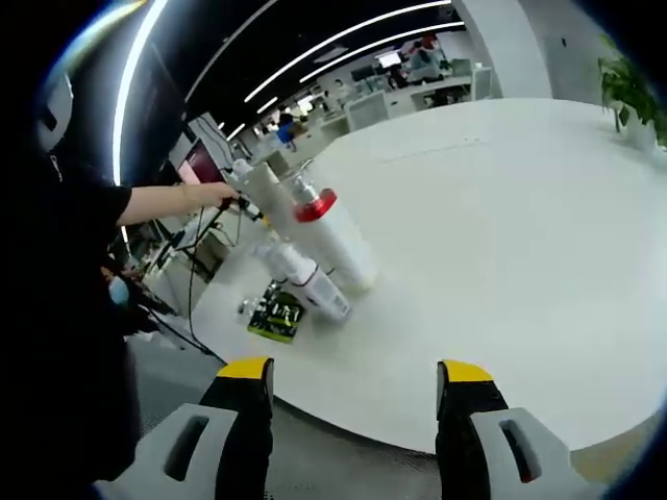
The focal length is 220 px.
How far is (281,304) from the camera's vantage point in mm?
326

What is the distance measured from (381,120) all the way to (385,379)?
2.076 m

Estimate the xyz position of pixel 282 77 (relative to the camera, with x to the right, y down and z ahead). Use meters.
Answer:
(-1.504, -4.258, 3.642)

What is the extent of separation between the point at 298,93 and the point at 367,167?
528.6cm

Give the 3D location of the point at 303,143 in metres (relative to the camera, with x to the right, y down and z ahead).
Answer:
(-0.573, -1.535, 2.558)

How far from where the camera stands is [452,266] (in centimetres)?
23.7

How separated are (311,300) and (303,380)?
0.097m

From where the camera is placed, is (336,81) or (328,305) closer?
(328,305)

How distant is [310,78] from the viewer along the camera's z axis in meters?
3.899

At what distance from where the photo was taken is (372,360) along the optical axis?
8.08 inches

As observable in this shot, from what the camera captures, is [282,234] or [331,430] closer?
[331,430]

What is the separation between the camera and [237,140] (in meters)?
4.140

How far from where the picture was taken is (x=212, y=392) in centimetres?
6.5

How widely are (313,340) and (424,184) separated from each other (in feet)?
1.080

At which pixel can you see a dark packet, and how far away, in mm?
[275,313], 321 mm

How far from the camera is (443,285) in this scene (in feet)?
0.740

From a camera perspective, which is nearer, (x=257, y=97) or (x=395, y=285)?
(x=395, y=285)

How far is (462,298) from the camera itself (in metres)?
0.204
